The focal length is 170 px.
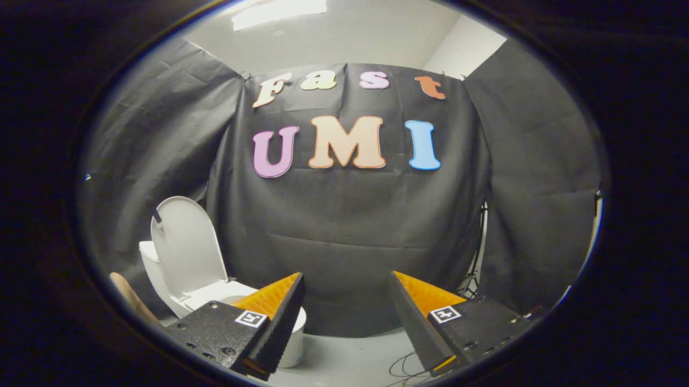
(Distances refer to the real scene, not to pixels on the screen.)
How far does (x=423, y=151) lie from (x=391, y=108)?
0.333m

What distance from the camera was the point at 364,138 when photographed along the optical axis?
2.600ft

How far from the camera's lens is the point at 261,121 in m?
0.882

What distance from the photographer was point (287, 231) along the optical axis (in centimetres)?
77.2

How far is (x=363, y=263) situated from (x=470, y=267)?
2.158 feet

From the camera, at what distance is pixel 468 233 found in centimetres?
70.4

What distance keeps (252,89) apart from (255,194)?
1006 mm

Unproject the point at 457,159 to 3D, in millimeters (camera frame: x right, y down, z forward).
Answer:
(535, -212, 718)

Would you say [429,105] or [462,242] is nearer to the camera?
[462,242]

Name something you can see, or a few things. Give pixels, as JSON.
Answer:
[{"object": "white toilet", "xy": [161, 279]}, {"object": "seat", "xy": [220, 294]}]

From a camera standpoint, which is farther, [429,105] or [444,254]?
[429,105]

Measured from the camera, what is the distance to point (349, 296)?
701 millimetres

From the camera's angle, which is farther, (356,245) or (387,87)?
(387,87)

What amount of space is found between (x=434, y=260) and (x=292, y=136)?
1.017m

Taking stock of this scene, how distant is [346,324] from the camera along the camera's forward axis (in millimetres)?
675

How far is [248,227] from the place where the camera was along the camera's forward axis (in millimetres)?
796

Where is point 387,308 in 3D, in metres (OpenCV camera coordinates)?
(0.192, 0.644, 0.678)

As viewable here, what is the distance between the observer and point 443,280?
69.9 centimetres
